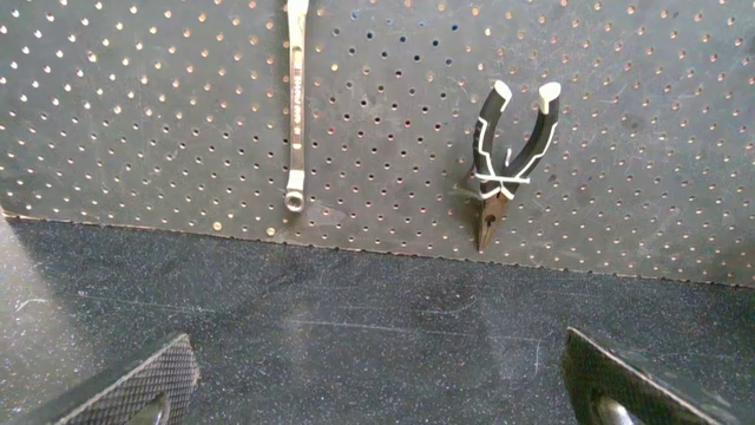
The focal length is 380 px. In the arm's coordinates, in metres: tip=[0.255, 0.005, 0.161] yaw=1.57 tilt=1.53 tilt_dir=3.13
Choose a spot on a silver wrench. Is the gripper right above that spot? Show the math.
Silver wrench: pixel (296, 108)
Spot straight below the gripper: below the picture
Error right in the picture ≈ -0.073 m
Error up in the picture ≈ 0.242 m
Picture right, in the arm's axes = (cos(yaw), sin(yaw)) = (cos(1.57), sin(1.57)) = (0.001, 1.000)
Picture up, in the arm's axes = (-sin(yaw), cos(yaw)) = (-1.000, 0.001)
Move = error right * picture right + error up * picture up = -0.073 * (0.001, 1.000) + 0.242 * (-1.000, 0.001) = (-0.242, -0.073) m
Goal = tip + move = (0.255, 0.005) + (-0.242, -0.073) = (0.013, -0.068) m
Length of the move = sqrt((-0.242)^2 + (-0.073)^2) = 0.253 m
Lined up (within 0.02 m)? 0.253 >= 0.02, so no
